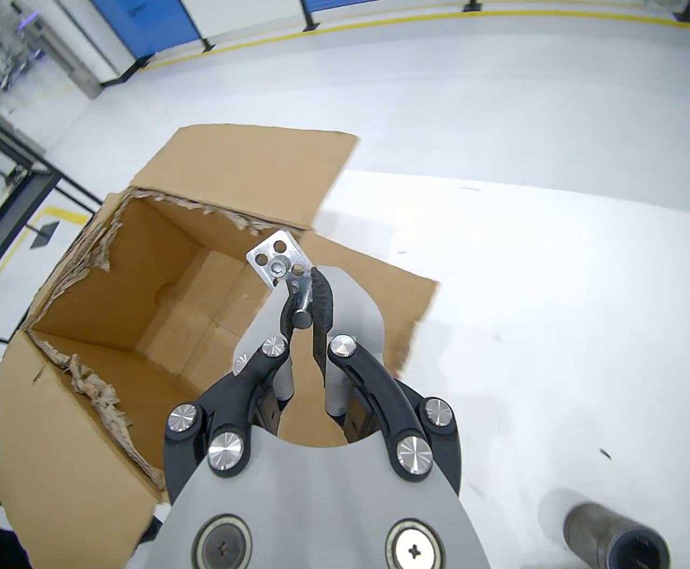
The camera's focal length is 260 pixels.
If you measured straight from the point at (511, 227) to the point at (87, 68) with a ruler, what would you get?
Approximately 522.0 cm.

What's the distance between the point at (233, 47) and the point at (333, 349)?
I get 371.8 cm.

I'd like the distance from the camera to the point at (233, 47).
265.2 cm, roughly.

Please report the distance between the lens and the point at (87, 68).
I'd say 314.3 cm.

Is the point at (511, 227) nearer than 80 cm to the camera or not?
Yes

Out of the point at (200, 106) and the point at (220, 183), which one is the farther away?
I think the point at (200, 106).

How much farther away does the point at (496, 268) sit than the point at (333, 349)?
About 24.6 cm.

